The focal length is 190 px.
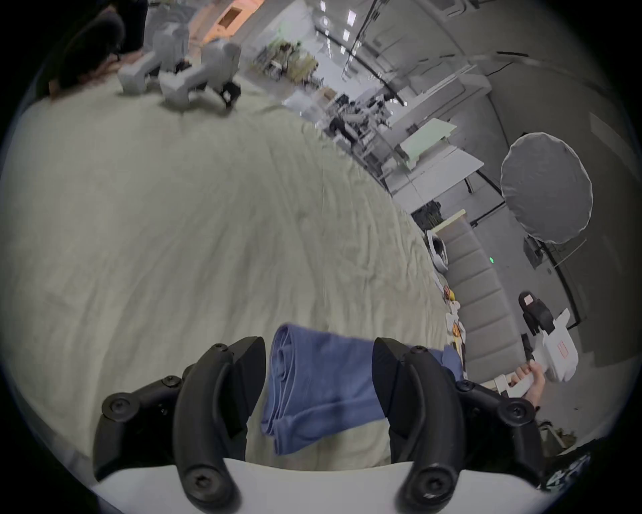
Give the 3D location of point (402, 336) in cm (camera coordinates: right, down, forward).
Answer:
(17.8, 17.1, 36.6)

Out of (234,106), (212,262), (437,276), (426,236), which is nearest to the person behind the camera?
(212,262)

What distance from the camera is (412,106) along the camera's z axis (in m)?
3.92

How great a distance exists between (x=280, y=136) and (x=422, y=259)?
2.638ft

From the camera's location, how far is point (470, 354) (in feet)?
2.41

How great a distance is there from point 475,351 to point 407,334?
79.5cm

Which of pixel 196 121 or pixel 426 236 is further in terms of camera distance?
pixel 426 236

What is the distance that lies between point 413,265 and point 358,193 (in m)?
0.34

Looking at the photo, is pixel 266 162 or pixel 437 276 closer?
pixel 266 162

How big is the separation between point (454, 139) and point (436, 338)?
7.47 m

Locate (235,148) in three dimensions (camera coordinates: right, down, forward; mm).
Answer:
(-156, -201, 287)

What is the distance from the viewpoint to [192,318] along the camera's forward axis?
134 mm

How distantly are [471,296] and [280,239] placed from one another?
1173 millimetres

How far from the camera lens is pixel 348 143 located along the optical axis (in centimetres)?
306.2

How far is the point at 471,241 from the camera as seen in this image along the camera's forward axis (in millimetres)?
1010

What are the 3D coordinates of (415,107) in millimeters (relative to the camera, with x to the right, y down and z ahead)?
(2747, -4335, 3892)

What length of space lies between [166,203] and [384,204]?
2.733ft

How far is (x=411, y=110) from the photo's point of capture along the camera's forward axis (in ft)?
13.03

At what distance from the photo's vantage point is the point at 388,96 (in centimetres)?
279.1

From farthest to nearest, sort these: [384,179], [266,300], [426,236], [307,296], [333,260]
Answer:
[384,179] → [426,236] → [333,260] → [307,296] → [266,300]

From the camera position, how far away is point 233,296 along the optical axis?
17.2 cm

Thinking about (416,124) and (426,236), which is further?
(416,124)

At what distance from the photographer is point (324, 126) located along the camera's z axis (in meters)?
3.38
